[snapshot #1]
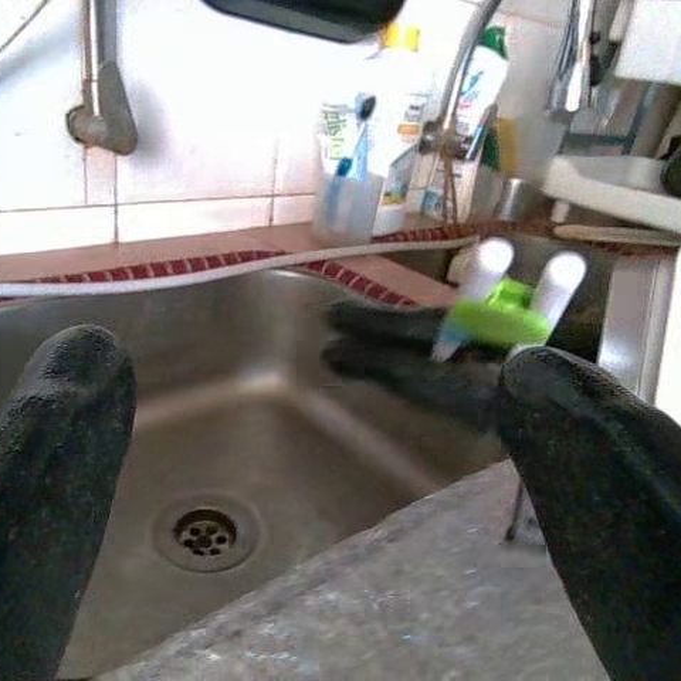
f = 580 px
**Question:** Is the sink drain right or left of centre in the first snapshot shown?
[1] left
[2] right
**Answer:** [1]

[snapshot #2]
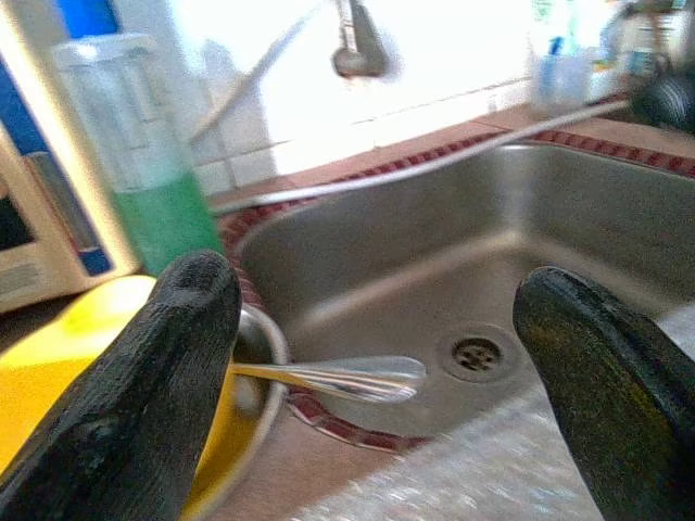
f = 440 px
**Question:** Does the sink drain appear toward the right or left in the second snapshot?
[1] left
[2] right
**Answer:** [2]

